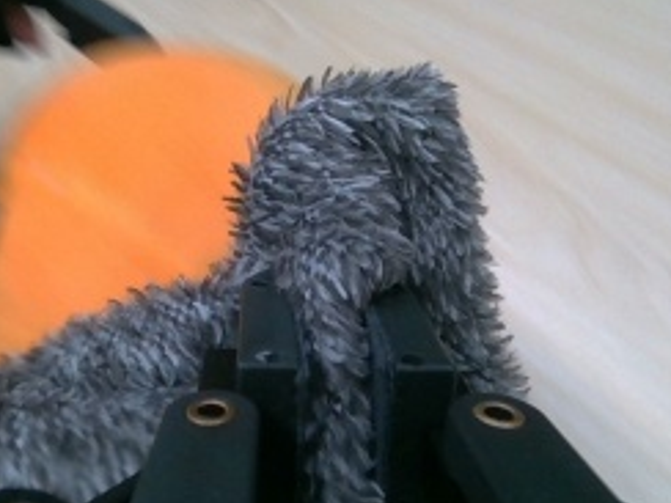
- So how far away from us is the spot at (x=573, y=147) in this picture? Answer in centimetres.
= 25.0
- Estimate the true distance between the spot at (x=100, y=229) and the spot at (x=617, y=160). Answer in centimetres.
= 19.5
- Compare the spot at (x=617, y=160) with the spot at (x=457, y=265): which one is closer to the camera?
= spot at (x=457, y=265)
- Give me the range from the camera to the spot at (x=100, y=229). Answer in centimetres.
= 13.7
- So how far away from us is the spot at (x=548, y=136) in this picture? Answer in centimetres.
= 25.7
